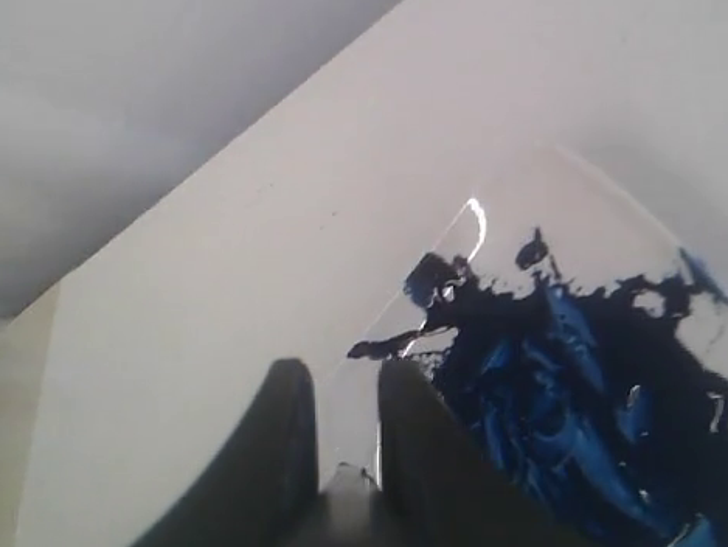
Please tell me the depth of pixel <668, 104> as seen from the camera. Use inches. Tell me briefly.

In this image, the depth of pixel <668, 104> is roughly 12.6 in.

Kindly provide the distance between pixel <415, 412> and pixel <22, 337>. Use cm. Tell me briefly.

In the real scene, pixel <415, 412> and pixel <22, 337> are separated by 133.2 cm, point to point.

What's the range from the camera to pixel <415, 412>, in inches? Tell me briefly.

Pixel <415, 412> is at a depth of 3.9 in.

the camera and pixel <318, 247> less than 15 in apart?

no

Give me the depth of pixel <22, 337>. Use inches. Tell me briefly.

From the lens, pixel <22, 337> is about 50.9 in away.

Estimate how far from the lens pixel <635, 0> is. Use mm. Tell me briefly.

From the lens, pixel <635, 0> is about 345 mm away.

